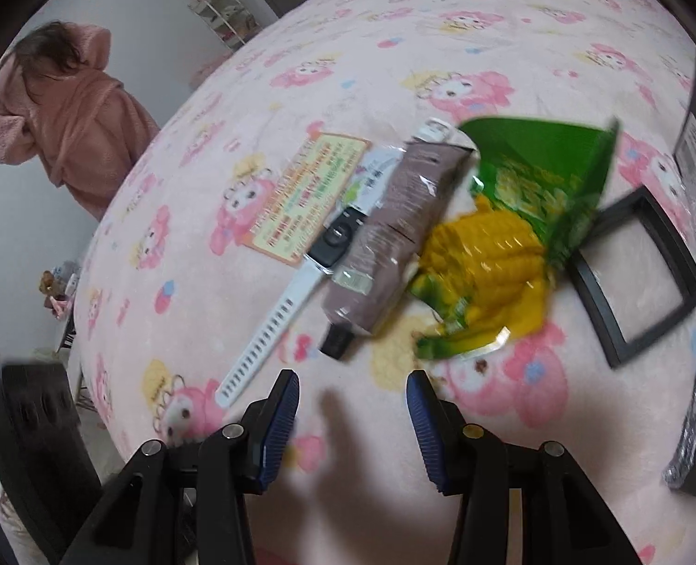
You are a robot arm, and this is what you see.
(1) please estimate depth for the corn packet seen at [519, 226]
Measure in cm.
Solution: about 10.4 centimetres
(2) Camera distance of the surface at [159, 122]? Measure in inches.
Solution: about 55.7 inches
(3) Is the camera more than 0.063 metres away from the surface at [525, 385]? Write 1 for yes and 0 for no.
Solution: 1
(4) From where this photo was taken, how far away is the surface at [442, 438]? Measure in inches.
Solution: about 2.8 inches
